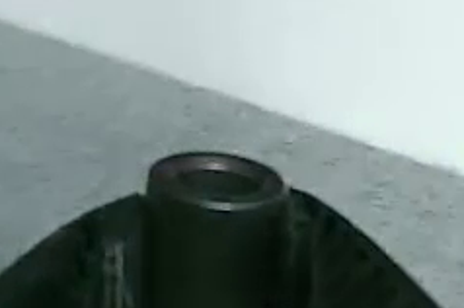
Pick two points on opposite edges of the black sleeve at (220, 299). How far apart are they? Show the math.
Real size ≈ 2.0 cm
Opposite edges: (126, 296), (278, 302)
Apparent size = √((278 - 126)² + (302 - 296)²) = 152 px
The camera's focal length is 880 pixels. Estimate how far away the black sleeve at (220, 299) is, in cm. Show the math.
Distance = focal length · real size / apparent size = 880 · 2.0 / 152 = 11.6 cm
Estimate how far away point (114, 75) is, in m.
0.59
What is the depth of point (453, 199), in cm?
46.6
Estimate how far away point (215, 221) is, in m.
0.11
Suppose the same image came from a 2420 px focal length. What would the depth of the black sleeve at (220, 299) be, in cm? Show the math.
Distance = focal length · real size / apparent size = 2420 · 2.0 / 152 = 31.8 cm
